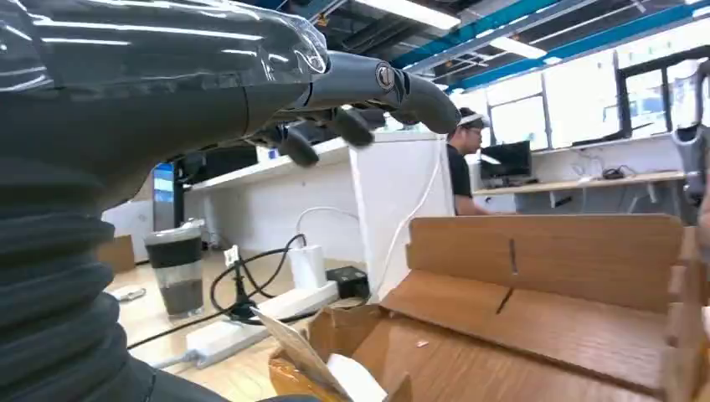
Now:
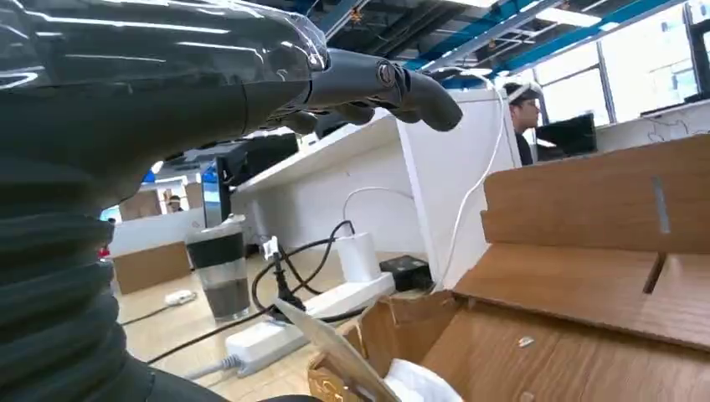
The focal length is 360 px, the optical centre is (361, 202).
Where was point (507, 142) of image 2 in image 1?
[442, 176]
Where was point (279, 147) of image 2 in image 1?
[238, 152]
